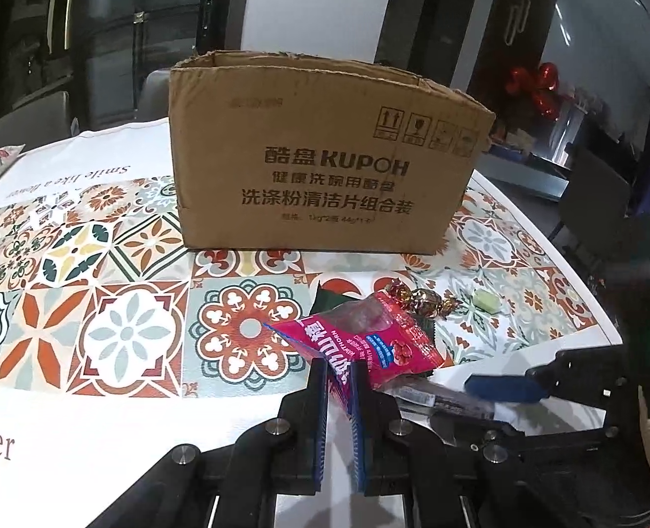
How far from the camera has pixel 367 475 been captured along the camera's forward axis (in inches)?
2.40

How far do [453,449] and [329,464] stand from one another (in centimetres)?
9.8

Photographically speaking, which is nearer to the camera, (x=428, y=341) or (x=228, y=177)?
(x=428, y=341)

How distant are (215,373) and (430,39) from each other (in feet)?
11.761

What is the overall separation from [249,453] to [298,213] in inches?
7.46

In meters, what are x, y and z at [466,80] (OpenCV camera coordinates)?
(1.122, -1.543, 1.998)

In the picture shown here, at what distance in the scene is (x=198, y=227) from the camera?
0.228 meters

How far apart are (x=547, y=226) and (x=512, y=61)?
4.836ft

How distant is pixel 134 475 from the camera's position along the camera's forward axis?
0.112 metres

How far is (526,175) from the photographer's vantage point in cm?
216.7

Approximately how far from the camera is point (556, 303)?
0.879 ft

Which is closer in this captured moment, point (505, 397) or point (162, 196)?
point (505, 397)

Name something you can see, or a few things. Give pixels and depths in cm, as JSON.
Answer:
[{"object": "pink snack packet", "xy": [366, 341], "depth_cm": 13.4}, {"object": "table", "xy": [93, 424], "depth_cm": 12.5}, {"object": "cardboard box", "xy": [321, 162], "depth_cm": 20.5}]

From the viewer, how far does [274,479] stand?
0.062 meters

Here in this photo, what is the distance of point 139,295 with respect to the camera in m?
0.202

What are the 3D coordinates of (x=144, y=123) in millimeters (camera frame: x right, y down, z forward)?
(-379, -304, 516)

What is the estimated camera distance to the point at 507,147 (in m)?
2.016

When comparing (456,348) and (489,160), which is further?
(489,160)
